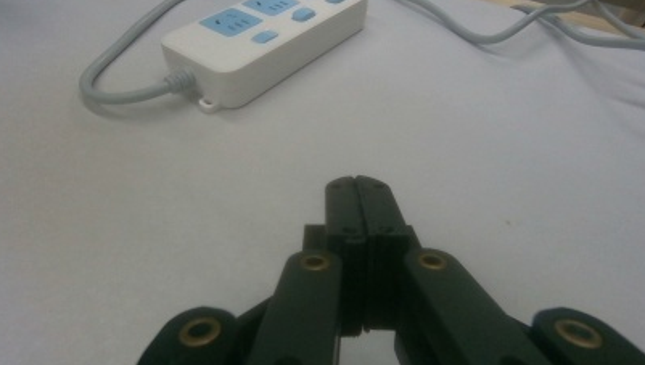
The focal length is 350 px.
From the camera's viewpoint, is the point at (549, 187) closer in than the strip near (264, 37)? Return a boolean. True
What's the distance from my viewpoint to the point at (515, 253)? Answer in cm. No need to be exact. 17 cm.
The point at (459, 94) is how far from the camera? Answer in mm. 253 mm.
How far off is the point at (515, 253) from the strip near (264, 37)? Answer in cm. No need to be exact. 20 cm.
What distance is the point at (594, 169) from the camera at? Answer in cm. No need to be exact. 21 cm.
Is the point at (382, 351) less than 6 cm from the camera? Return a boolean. False
